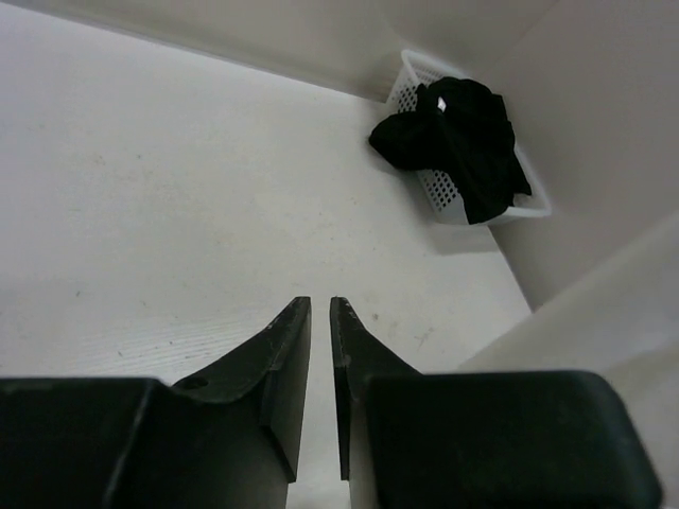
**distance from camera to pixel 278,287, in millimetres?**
476

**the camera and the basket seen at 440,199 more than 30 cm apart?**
yes

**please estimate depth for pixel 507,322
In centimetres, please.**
69.5

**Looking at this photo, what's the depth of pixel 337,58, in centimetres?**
72.3

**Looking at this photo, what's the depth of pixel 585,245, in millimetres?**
732

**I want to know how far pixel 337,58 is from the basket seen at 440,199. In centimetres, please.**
30.7

